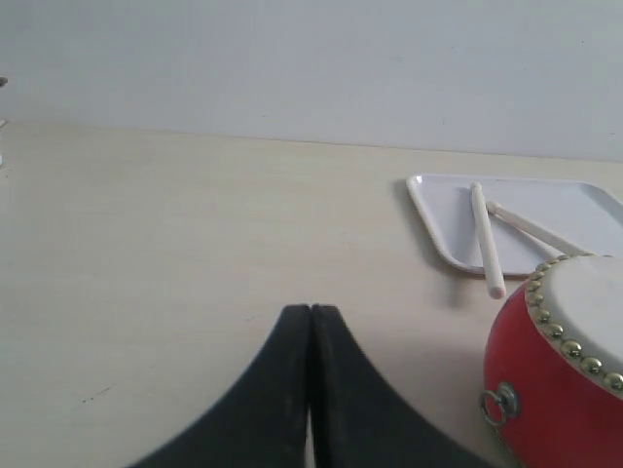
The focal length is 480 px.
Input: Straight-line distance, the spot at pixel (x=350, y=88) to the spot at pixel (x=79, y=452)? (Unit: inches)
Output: Close to 20.5 in.
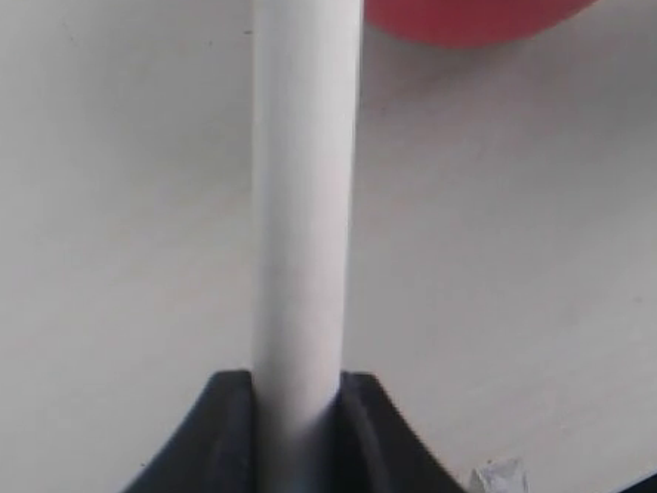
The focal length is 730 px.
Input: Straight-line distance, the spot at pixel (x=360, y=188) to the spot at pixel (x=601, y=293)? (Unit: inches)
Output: Close to 4.3 in.
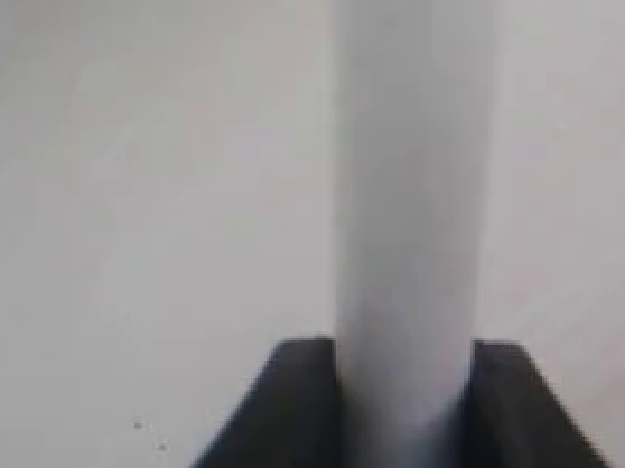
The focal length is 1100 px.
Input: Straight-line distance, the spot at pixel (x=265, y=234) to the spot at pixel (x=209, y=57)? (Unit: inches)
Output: Close to 1.7 in.
